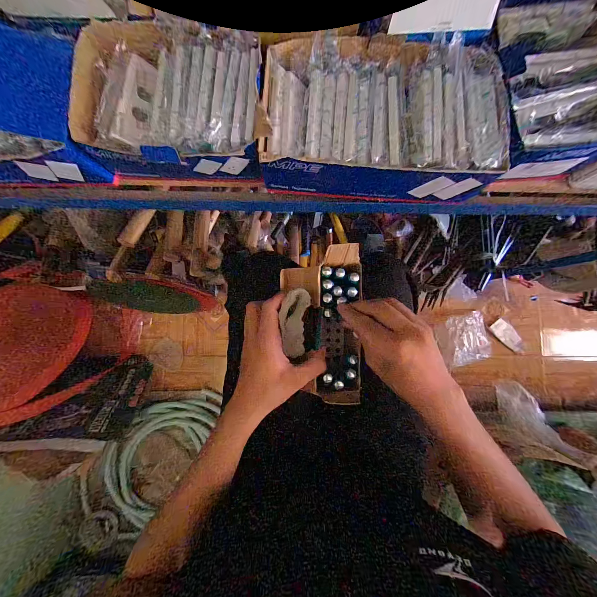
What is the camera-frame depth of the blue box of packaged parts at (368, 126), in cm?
33.3
